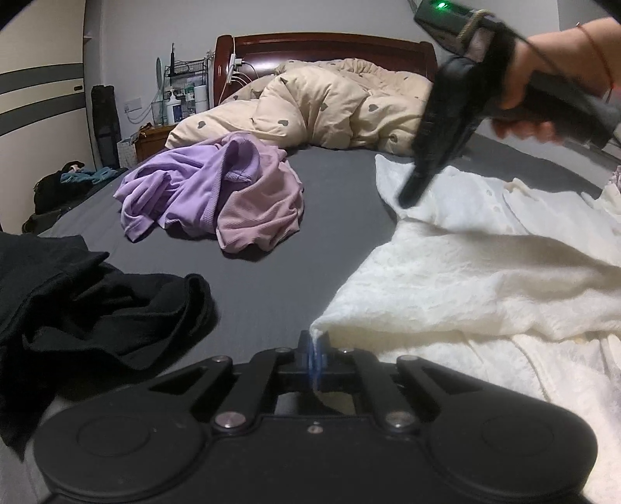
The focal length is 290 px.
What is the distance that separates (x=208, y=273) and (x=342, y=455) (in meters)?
0.23

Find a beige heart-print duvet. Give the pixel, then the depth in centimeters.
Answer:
[330,105], 61.6 centimeters

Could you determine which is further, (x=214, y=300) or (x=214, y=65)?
(x=214, y=65)

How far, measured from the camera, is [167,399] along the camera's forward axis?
0.200 feet

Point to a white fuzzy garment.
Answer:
(485, 279)

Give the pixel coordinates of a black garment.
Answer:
[97, 306]

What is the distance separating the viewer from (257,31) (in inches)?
56.04

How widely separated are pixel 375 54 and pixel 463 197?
5.635ft

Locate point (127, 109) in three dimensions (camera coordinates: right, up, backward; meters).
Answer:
(-1.433, 1.194, -1.596)

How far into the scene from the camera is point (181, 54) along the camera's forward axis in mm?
1436

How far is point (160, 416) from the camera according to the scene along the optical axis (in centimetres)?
5.5

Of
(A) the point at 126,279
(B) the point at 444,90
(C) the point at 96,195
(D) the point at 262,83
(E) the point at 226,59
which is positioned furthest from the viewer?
(E) the point at 226,59

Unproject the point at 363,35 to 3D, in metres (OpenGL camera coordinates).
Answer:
(0.314, 1.547, -1.450)

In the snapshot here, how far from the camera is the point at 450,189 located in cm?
44.3

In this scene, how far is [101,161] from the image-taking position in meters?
1.63

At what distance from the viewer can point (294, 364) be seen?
0.10 meters

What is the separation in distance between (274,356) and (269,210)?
0.23m

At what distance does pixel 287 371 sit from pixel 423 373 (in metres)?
0.05

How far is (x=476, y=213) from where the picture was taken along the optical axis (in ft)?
1.20

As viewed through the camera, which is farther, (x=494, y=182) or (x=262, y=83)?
(x=262, y=83)
